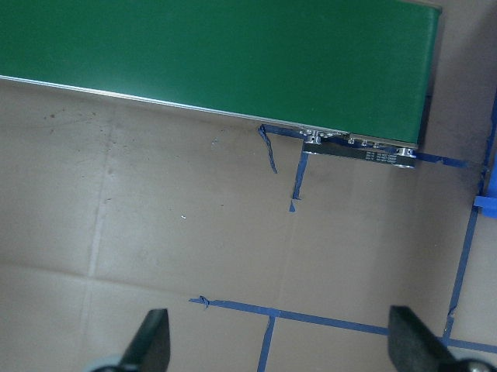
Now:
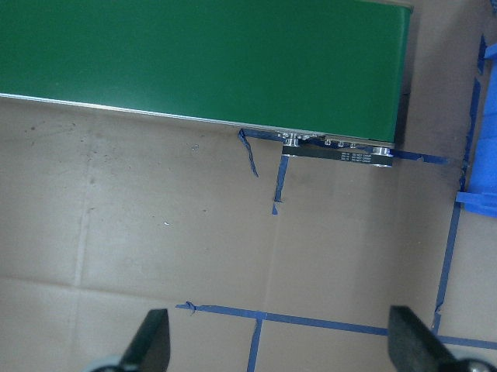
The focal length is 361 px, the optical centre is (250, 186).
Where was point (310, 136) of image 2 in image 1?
[333, 133]
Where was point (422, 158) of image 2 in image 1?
[441, 161]
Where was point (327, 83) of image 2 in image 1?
[353, 81]
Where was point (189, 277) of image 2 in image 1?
[204, 271]
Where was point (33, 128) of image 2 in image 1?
[52, 115]
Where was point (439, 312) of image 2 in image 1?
[452, 316]
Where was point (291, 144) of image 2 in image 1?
[313, 141]
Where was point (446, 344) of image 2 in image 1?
[454, 347]
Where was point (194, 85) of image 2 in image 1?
[220, 78]
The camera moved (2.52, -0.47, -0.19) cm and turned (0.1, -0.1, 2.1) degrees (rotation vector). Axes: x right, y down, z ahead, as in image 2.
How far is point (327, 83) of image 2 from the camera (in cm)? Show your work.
Same point in image 1: (353, 81)
Lens distortion: small
Corrected for the turn = (353, 81) rotated by (-0.1, 0.1, -2.1) degrees = (350, 78)
Disparity in x = 350 - 327 = 23 px
Pixels from centre = 350 - 250 = 100 px
Depth = (focal length * move right - pixels from centre * move ahead) / disparity = (361 * 2.52 - 100 * (-0.19)) / 23 = (909.72 - (-19)) / 23 = 928.72 / 23 = 40.4 cm
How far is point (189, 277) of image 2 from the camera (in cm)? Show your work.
Same point in image 1: (204, 271)
Lens distortion: small
Corrected for the turn = (204, 271) rotated by (-0.1, 0.1, -2.1) degrees = (208, 273)
Disparity in x = 208 - 189 = 19 px
Pixels from centre = 208 - 250 = -42 px
Depth = (focal length * move right - pixels from centre * move ahead) / disparity = (361 * 2.52 - (-42) * (-0.19)) / 19 = (909.72 - 7.98) / 19 = 901.74 / 19 = 47.5 cm
